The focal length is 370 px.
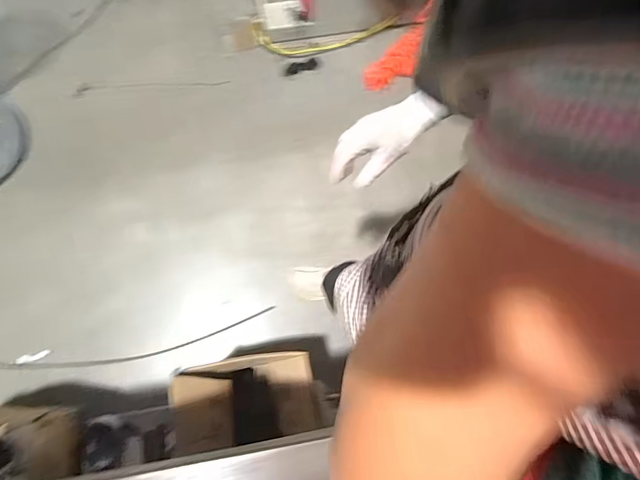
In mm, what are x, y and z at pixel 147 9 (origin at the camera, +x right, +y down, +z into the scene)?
(-711, -950, 1461)

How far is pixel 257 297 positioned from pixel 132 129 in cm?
83.8

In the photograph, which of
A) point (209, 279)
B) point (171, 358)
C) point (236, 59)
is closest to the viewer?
point (171, 358)

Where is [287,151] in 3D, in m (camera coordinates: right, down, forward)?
(-0.127, -0.339, 1.390)

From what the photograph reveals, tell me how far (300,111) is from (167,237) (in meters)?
0.70

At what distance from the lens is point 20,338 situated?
1101 millimetres

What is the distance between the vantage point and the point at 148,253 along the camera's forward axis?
1.20 metres

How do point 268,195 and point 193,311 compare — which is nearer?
point 193,311

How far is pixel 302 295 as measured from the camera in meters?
1.21

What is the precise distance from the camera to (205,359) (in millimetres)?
1107

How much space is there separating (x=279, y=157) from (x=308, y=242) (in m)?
0.35

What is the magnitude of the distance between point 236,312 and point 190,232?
32.2 cm

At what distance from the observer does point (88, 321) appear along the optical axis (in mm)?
1129

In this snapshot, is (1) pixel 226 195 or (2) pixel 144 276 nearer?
(2) pixel 144 276

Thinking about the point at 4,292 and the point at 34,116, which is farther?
the point at 34,116

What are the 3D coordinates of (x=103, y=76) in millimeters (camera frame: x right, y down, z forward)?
(-845, -637, 1372)

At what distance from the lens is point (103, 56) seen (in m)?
1.38

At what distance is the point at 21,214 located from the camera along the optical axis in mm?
1252

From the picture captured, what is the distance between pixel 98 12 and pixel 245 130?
893 millimetres

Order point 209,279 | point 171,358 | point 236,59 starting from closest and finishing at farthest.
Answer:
point 171,358 < point 209,279 < point 236,59

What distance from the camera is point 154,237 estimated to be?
1.21 metres

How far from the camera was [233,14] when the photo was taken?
1.50 m

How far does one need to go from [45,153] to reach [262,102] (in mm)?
852
